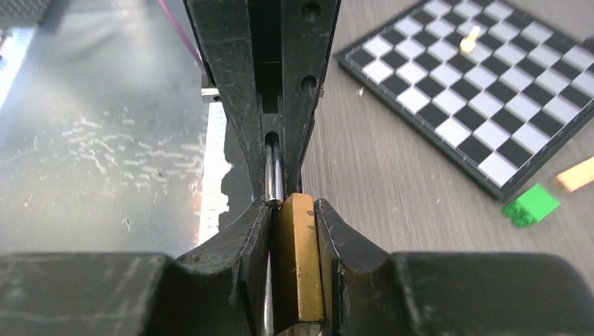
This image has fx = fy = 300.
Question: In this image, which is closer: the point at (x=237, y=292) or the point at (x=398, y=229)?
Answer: the point at (x=237, y=292)

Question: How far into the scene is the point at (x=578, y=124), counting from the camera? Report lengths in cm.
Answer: 40.4 centimetres

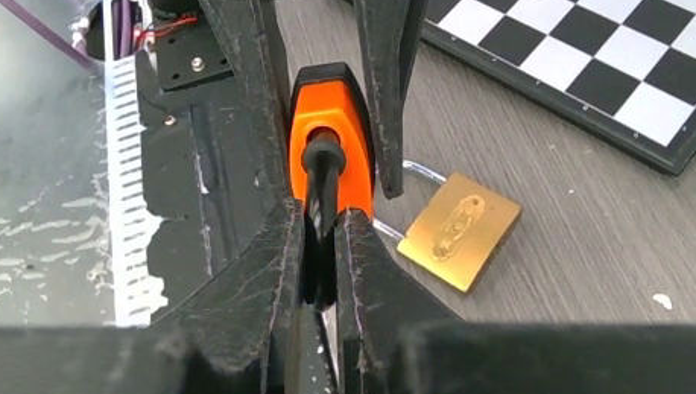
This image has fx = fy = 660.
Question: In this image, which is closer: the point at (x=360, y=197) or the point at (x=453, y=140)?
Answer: the point at (x=360, y=197)

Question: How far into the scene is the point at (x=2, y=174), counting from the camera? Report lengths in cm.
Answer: 50.3 centimetres

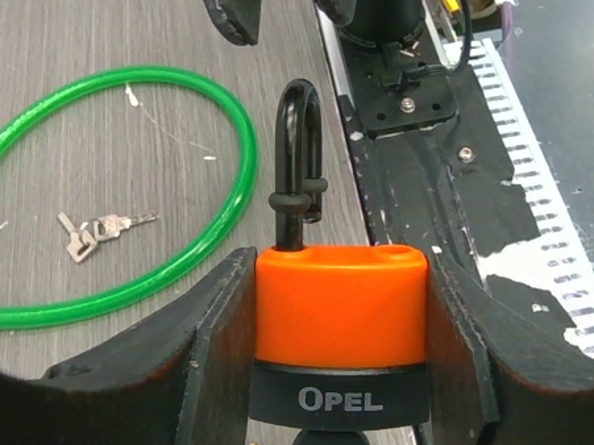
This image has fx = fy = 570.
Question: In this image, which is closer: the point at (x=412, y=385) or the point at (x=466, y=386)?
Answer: the point at (x=466, y=386)

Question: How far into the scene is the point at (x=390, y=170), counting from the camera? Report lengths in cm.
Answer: 38.5 centimetres

